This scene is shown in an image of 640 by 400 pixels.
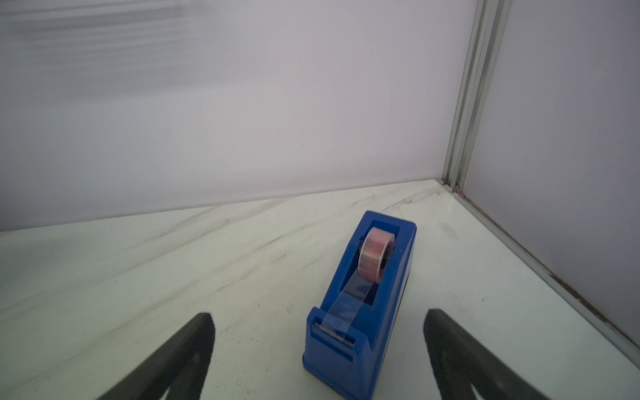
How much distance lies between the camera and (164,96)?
0.37 meters

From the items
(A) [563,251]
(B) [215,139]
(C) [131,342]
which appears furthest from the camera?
(B) [215,139]

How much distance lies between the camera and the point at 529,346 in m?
0.20

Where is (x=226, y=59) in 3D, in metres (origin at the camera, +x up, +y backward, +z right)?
(0.201, -0.356, -0.140)

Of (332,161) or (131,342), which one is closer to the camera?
(131,342)

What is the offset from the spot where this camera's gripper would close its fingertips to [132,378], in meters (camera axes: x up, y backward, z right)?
(0.003, 0.033, -0.052)

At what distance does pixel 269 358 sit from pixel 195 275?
0.498ft

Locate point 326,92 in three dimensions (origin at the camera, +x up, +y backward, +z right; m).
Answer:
(0.169, -0.394, 0.020)

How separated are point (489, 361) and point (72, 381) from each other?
32.7cm

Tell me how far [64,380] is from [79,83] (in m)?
0.38

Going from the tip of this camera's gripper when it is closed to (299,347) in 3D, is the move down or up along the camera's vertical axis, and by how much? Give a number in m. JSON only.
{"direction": "down", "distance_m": 0.084}

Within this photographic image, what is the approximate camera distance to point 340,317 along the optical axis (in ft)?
0.58

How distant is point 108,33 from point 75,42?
0.168 ft

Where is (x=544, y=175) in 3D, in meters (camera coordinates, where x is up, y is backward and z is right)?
(0.025, -0.302, 0.310)

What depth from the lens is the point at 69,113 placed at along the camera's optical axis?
0.37 m

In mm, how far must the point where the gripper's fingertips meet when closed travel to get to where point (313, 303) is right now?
167

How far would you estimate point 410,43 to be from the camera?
374 millimetres

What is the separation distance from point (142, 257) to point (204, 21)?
338 millimetres

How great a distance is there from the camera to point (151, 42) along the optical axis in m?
0.34

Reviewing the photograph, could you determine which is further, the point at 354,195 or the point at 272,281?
the point at 354,195

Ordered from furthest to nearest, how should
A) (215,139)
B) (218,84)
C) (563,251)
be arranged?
(215,139)
(218,84)
(563,251)

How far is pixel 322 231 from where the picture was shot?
35.1 cm

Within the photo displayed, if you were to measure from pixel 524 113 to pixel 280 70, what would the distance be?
0.37 m

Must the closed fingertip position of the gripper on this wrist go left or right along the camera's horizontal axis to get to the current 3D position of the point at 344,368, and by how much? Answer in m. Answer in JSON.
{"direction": "right", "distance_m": 0.021}

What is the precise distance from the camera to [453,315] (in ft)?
0.75

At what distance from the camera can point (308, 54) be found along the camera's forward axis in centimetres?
36.4

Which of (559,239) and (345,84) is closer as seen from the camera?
(559,239)
